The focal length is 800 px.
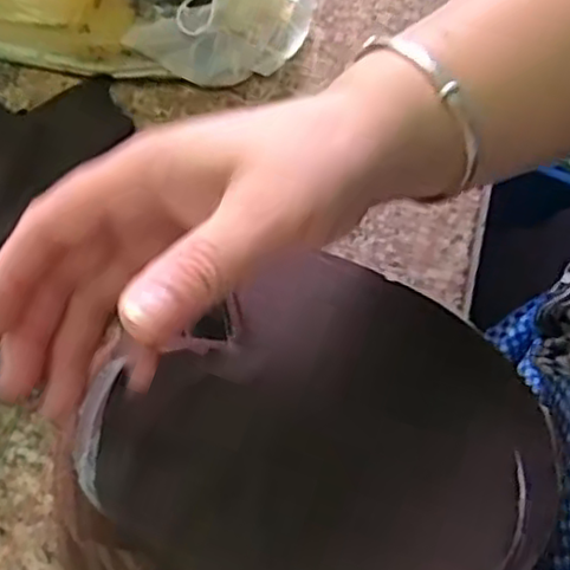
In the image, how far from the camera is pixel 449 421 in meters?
0.323

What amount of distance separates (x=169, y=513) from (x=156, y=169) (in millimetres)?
140

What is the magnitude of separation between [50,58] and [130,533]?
26.5 cm

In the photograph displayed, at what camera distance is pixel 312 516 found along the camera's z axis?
0.313 meters

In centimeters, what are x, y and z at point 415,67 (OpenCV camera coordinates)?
(4.5, -7.6, 27.9)

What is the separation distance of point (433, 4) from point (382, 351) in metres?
0.229

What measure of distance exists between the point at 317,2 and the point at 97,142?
15.3 centimetres

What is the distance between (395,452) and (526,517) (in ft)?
0.184

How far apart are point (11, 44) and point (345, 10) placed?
189mm

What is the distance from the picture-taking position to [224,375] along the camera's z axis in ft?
1.077

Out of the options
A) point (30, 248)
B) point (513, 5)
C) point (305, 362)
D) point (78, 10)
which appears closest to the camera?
point (30, 248)

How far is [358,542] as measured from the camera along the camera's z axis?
310mm

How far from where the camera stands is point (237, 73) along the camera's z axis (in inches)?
17.09

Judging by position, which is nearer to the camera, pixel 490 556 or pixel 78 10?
pixel 490 556

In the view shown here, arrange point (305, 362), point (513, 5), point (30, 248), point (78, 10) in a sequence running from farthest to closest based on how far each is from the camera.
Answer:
1. point (78, 10)
2. point (305, 362)
3. point (513, 5)
4. point (30, 248)

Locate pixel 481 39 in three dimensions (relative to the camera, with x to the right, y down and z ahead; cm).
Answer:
(7.0, -8.7, 28.6)

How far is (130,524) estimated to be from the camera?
0.313 m

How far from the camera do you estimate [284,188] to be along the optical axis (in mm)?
237

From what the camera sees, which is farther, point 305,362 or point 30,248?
point 305,362

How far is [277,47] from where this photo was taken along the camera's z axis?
43.2 cm

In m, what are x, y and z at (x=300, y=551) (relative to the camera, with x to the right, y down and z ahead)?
(0.006, 0.102, 0.309)

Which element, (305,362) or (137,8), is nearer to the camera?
(305,362)

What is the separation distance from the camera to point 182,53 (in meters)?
0.420
